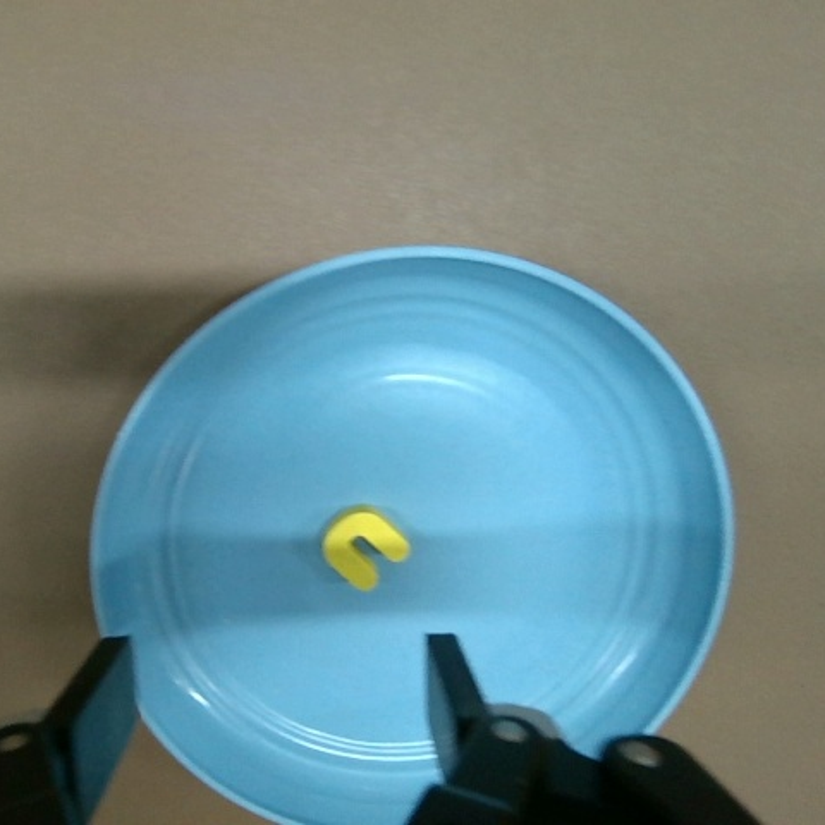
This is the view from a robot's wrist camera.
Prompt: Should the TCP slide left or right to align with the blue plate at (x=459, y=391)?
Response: right

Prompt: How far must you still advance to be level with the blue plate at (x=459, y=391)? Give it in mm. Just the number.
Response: 53

